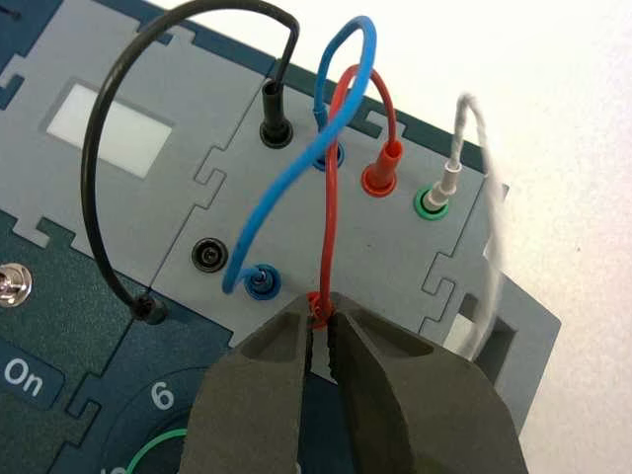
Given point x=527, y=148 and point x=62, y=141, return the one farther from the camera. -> Point x=527, y=148.
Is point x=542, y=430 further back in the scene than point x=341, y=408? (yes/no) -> Yes.
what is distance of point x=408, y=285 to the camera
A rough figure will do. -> Roughly 15 cm.
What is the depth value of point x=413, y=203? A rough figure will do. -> Roughly 16 cm.
